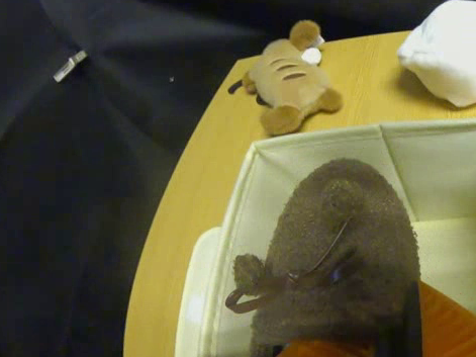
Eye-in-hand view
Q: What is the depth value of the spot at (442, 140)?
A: Approx. 0.169 meters.
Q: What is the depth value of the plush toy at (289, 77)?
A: Approx. 0.446 meters.
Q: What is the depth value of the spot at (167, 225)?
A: Approx. 0.496 meters.
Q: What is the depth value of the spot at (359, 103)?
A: Approx. 0.426 meters.
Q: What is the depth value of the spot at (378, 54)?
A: Approx. 0.468 meters.
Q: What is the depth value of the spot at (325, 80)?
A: Approx. 0.430 meters.
